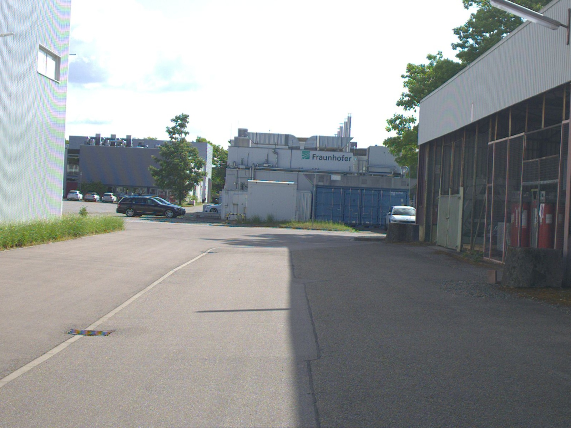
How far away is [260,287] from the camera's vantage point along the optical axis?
21.7 metres

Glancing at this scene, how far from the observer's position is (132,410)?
8884mm

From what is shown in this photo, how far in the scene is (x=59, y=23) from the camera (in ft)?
148

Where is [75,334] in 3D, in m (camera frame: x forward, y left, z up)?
(14.08, 2.43, -1.39)

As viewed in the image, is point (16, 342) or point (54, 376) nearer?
point (54, 376)

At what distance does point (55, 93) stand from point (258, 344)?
33.3m

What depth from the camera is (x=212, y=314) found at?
16.7 m

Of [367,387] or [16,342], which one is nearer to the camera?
[367,387]

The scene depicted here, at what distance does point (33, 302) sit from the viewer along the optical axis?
1719 centimetres

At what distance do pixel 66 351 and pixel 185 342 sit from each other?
1434 mm

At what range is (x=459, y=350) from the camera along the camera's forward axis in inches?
506

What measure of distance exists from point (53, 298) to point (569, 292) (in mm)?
9195

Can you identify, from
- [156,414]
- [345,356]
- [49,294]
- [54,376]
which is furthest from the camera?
[49,294]

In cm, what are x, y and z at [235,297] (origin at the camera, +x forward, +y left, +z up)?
(1955, 80, -132)

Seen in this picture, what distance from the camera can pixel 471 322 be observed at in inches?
633

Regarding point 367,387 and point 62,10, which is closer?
point 367,387

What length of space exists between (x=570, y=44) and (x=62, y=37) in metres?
26.0

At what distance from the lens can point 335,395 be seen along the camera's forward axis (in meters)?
9.59

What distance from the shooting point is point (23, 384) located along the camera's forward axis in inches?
404

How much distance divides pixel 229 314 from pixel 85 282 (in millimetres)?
5179

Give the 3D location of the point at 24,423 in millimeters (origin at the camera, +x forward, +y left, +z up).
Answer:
(8429, 1807, -1437)

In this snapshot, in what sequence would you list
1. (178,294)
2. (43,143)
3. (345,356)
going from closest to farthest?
(345,356) → (178,294) → (43,143)

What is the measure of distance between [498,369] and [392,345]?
6.48 feet
